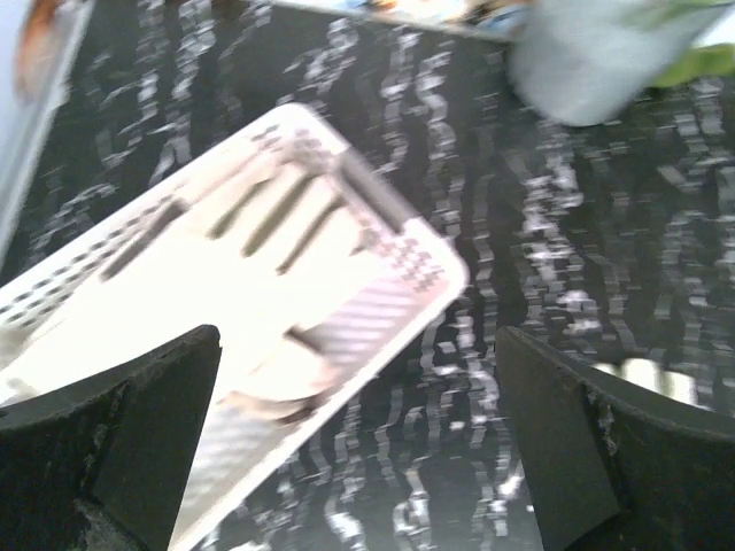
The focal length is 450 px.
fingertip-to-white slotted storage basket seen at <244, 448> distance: 257 mm.
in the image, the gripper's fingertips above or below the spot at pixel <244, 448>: Above.
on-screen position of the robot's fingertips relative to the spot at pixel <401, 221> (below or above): Below.
